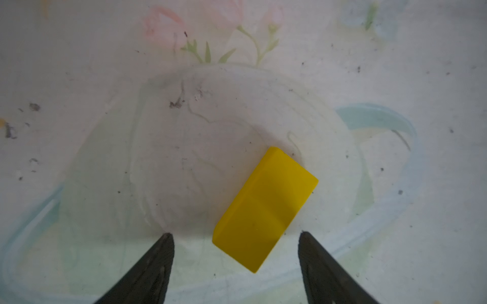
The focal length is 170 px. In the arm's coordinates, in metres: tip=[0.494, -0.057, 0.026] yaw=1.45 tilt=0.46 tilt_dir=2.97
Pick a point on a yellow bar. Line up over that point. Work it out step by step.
Yellow bar: pixel (266, 207)
Spot straight below the gripper: (236, 245)
Error right in the image: about 0.017 m
Error up in the image: about 0.019 m
Image right, in the arm's axes = (cos(yaw), sin(yaw)) = (cos(1.45), sin(1.45)) = (0.121, 0.993)
Image up, in the arm's axes = (-sin(yaw), cos(yaw)) = (-0.993, 0.121)
Move = error right * image right + error up * image up = 0.017 * (0.121, 0.993) + 0.019 * (-0.993, 0.121) = (-0.017, 0.019) m
Target = tip + move = (0.494, -0.057) + (-0.017, 0.019) = (0.477, -0.038) m
Length of the move = sqrt((-0.017)^2 + 0.019^2) = 0.025 m
Lined up before the move (within 0.02 m)? 0.025 >= 0.02, so no
